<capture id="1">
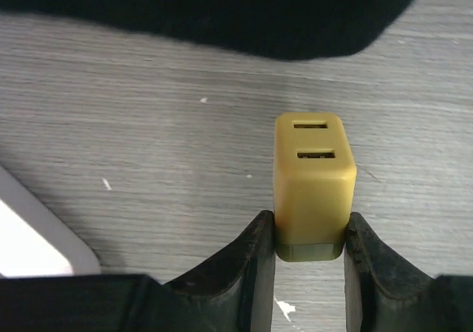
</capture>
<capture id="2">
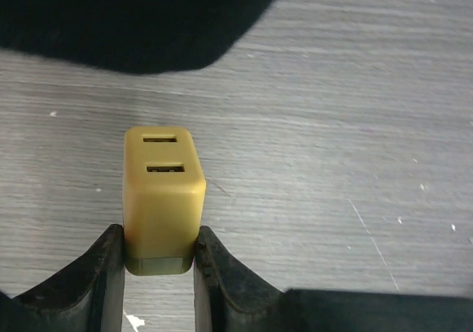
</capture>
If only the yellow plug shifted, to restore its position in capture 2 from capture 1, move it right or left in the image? left
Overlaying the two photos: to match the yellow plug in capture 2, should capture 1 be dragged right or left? left
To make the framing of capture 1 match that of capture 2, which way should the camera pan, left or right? right
